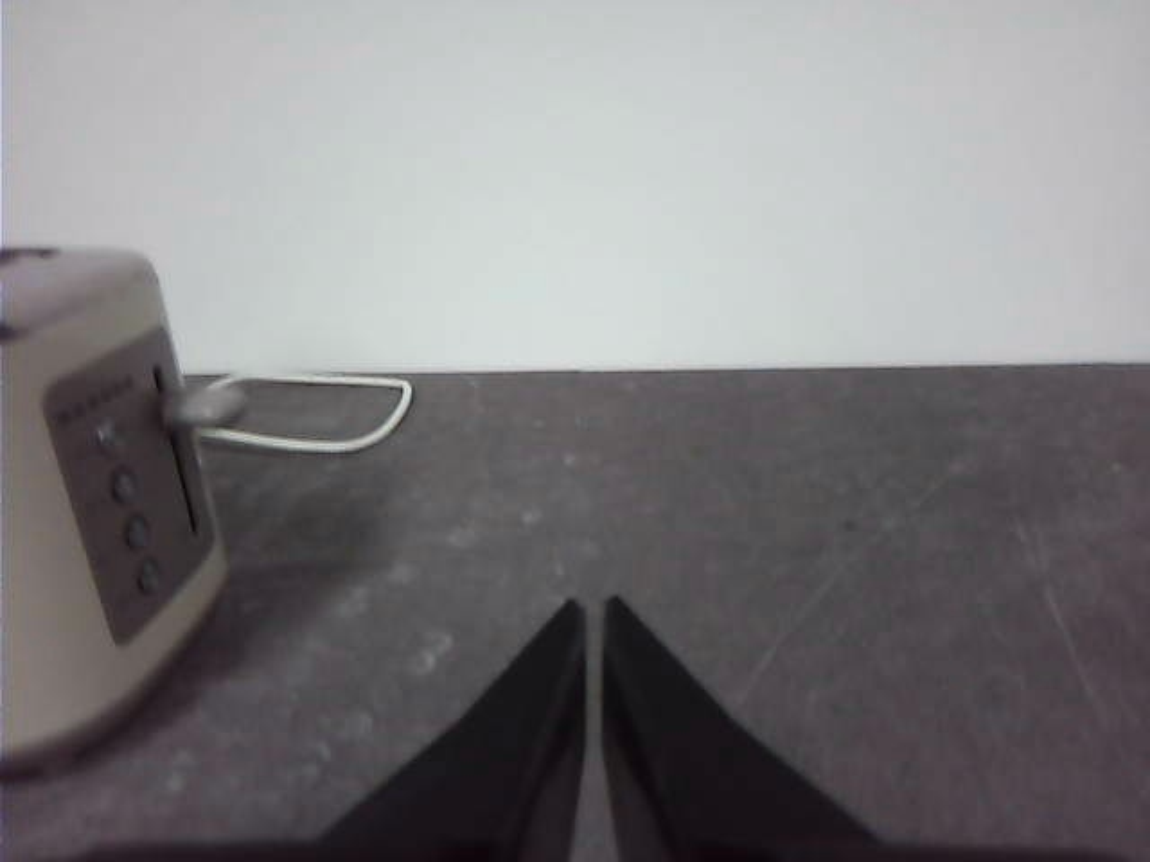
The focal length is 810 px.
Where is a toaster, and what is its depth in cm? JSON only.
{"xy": [114, 566], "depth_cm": 31.0}
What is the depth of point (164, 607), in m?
0.34
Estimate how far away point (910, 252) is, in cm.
69.4
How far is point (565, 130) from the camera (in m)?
0.66
